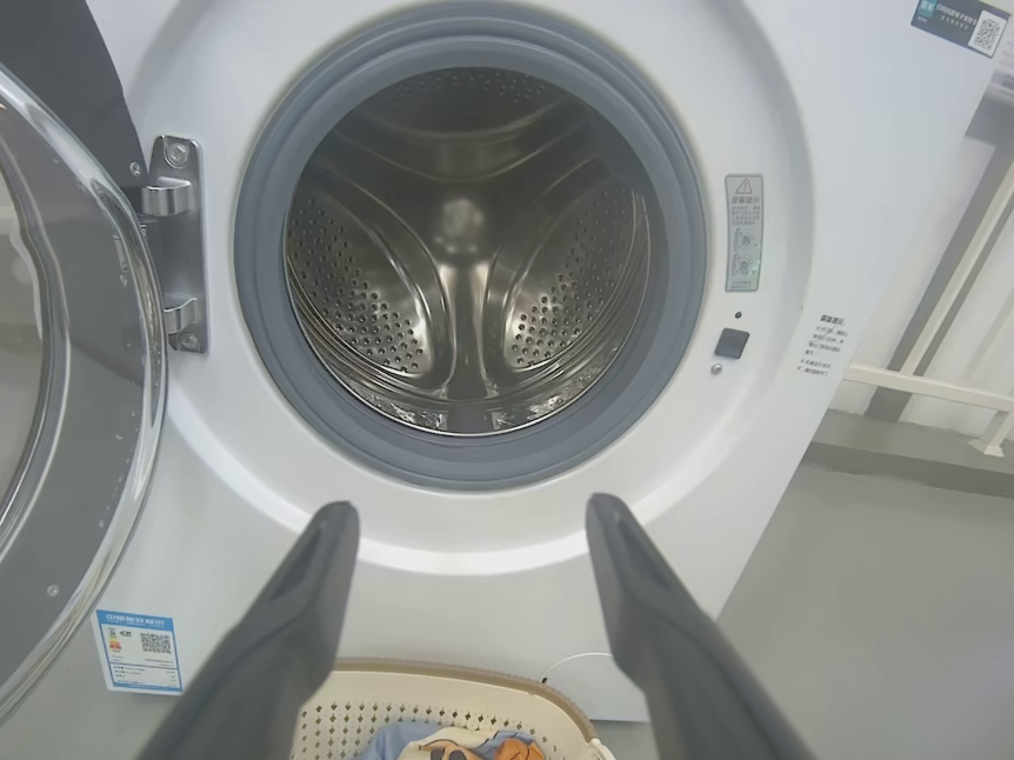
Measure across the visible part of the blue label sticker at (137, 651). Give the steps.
Real span ~ 7.1 cm
Edge pixels: (99, 651), (177, 651)
Span in the image = 177 - 99 = 78 px
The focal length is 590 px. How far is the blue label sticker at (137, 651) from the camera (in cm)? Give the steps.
Depth = focal length * real span / span in the image = 590 * 7.1 / 78 = 53.7 cm
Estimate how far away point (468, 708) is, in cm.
51.3
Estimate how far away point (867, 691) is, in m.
0.741
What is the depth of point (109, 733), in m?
0.527
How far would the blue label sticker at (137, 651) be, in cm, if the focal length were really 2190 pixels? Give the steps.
Depth = focal length * real span / span in the image = 2190 * 7.1 / 78 = 199.3 cm
